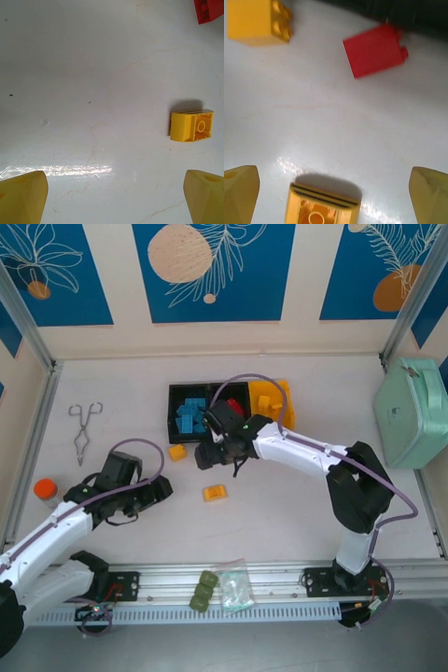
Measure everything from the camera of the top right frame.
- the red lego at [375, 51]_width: 39mm
